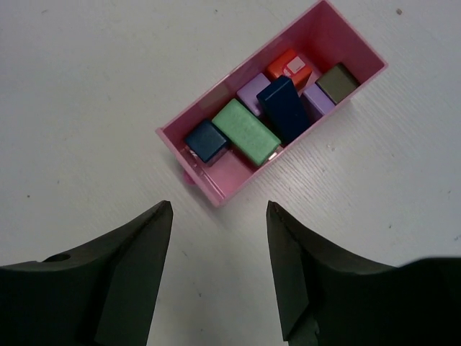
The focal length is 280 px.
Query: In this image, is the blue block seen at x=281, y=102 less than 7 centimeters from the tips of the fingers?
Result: Nope
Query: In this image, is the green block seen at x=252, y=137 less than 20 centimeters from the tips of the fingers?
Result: Yep
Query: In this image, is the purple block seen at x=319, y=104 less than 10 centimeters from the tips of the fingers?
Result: Nope
